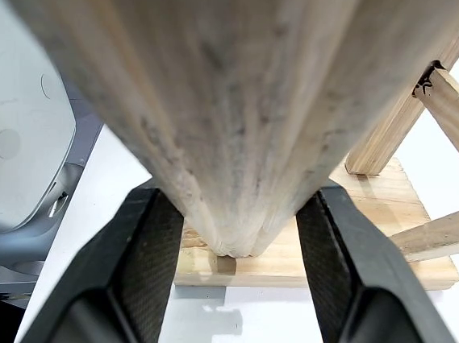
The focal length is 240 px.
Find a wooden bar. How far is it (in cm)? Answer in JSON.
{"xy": [451, 234], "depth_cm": 14.1}
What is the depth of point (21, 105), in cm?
18.6
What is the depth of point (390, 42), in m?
0.035
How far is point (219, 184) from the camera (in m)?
0.061
